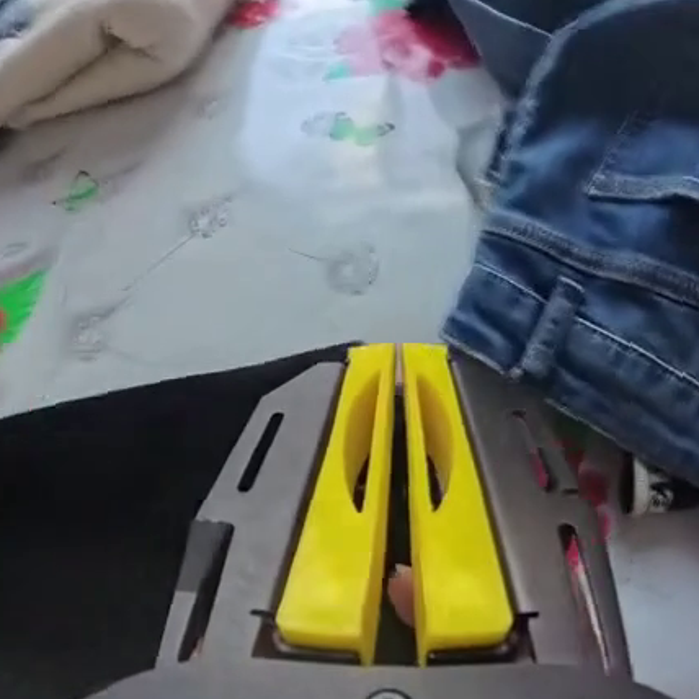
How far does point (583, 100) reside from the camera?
230 mm

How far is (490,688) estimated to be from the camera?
1.72 inches

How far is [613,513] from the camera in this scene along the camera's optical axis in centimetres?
22.1

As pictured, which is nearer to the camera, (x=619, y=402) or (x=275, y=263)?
(x=619, y=402)

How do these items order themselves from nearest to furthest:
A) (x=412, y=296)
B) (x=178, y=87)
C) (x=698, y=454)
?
(x=698, y=454) < (x=412, y=296) < (x=178, y=87)

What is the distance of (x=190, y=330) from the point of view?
11.45 inches

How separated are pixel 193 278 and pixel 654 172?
29.2 cm

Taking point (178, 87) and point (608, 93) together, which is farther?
point (178, 87)

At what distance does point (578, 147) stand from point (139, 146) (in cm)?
35.9

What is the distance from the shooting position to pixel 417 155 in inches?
12.70

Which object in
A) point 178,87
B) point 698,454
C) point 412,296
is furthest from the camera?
point 178,87

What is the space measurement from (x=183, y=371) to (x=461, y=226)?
205 mm

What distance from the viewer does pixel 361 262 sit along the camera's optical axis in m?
0.294

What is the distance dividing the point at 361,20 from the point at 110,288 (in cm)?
35.8

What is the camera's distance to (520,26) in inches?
10.84

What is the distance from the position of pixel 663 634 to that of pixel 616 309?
0.608 feet

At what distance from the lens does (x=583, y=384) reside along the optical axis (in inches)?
8.33

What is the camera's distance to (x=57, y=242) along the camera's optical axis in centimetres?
34.4

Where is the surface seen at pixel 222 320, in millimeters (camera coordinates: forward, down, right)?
(290, -19, -82)

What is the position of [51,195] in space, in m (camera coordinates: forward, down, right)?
(0.370, -0.146, -0.283)

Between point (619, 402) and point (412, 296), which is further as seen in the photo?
point (412, 296)

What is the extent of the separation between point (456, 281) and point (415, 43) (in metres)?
0.266

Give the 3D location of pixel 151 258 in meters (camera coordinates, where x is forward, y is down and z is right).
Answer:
(0.319, -0.067, -0.147)
